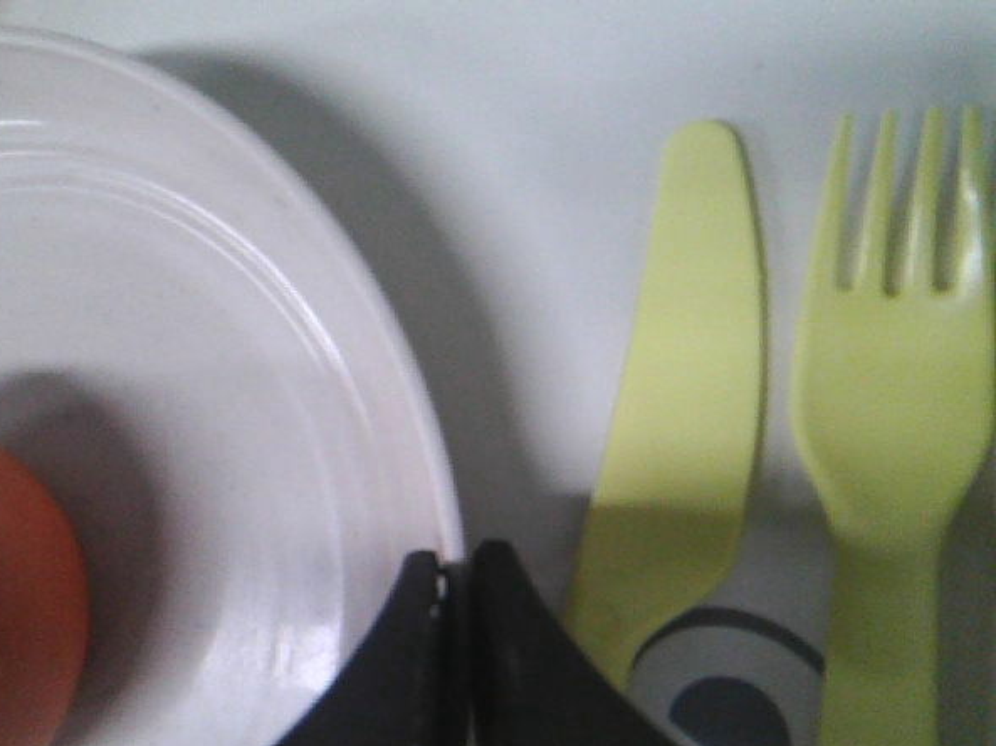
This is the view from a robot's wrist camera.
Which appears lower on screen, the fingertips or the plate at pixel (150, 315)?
the fingertips
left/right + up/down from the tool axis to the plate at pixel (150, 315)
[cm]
left: 6.0 / up: 2.8
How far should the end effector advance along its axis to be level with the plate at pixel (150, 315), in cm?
5.2
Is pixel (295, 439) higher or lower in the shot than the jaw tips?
higher
